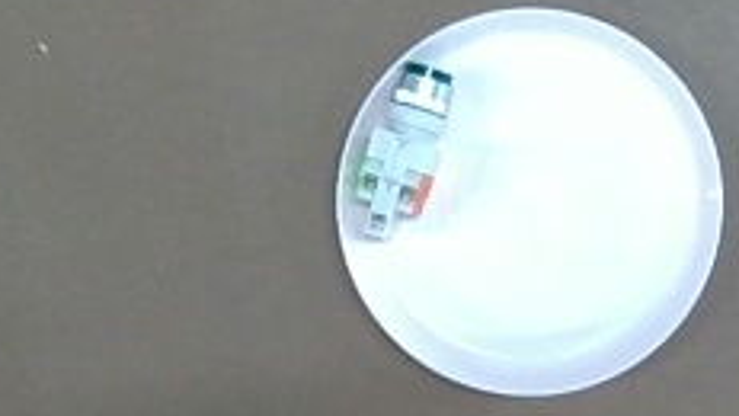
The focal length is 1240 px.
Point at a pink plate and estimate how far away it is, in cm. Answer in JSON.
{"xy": [593, 270], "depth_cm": 60.8}
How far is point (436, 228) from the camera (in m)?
0.610
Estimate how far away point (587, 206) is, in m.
0.607
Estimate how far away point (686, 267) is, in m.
0.602
